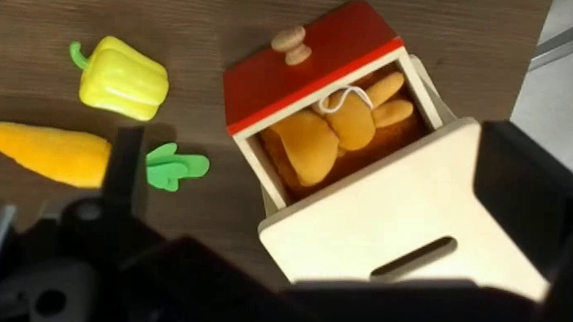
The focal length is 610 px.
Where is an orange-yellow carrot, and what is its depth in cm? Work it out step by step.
Pixel: (45, 150)
Opposite edges: (35, 173), (46, 127)
Apparent span = sqrt((46 - 35)^2 + (173 - 127)^2) = 47 px
Physical span: about 3.6 cm
Distance from the camera = focal length * physical span / apparent span = 610 * 3.6 / 47 = 46.7 cm
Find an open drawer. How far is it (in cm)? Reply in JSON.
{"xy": [316, 61], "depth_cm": 38.9}
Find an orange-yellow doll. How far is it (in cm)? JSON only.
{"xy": [308, 146], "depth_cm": 38.4}
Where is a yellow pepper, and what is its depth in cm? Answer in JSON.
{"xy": [125, 76], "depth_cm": 43.0}
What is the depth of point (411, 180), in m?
0.372
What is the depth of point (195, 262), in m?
0.094
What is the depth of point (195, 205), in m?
0.522
